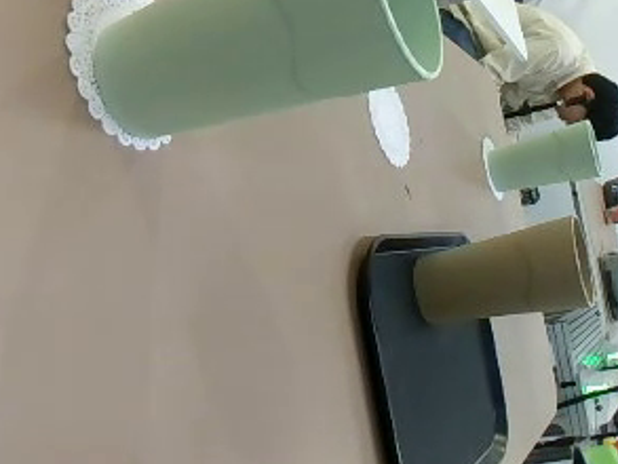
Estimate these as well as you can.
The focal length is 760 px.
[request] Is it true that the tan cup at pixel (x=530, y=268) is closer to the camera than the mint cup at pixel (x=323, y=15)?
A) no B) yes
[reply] A
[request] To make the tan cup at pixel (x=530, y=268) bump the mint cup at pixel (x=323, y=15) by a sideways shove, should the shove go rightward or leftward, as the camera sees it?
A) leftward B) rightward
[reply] A
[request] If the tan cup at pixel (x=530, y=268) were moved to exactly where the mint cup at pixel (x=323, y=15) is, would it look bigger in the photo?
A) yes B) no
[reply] A
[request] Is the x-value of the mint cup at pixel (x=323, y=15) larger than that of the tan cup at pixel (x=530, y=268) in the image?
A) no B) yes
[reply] A
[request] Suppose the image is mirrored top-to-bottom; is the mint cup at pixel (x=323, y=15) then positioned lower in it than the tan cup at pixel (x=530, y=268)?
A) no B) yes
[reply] B
